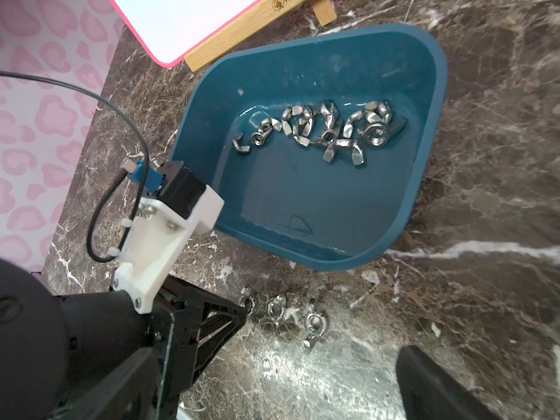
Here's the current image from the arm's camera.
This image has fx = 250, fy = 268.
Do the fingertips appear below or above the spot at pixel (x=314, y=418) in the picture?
Above.
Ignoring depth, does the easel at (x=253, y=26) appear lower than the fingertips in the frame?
No.
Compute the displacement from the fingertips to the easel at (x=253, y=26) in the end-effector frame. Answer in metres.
0.023 meters left, 0.146 meters up, 0.274 meters forward.
